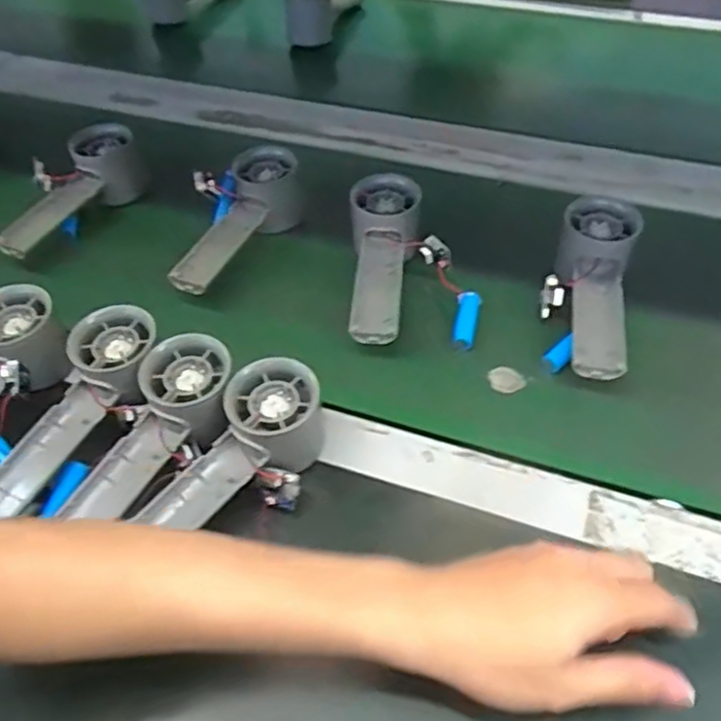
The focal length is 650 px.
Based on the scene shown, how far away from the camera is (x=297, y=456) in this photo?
427 mm

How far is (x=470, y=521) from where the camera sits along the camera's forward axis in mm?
406

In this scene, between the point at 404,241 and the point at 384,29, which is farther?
the point at 384,29

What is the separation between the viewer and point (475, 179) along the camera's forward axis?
2.086ft

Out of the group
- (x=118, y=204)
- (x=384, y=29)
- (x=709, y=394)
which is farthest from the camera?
(x=384, y=29)

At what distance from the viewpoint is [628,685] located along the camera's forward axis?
0.974ft

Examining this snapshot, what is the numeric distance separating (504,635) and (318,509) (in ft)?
0.517

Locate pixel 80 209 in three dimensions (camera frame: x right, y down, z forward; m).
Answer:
(-0.251, -0.135, 0.586)

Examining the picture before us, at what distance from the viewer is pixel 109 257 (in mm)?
583

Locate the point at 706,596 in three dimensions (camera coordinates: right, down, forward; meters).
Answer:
(0.194, 0.132, 0.366)

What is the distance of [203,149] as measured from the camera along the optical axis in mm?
681

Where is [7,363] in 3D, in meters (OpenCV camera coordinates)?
(-0.229, 0.002, 0.424)

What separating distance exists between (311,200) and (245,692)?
393mm

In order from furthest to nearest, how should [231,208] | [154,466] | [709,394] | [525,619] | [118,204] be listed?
[118,204] → [231,208] → [709,394] → [154,466] → [525,619]

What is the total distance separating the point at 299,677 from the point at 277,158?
41.9 centimetres

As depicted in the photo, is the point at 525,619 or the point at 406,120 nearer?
the point at 525,619

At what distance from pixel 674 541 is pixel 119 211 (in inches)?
20.60

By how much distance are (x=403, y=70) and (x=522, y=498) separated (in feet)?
1.883

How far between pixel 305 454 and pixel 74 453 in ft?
0.480

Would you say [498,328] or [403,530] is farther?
[498,328]

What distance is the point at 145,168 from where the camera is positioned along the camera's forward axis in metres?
0.610

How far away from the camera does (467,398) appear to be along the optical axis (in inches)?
18.50

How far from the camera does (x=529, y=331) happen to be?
1.613ft
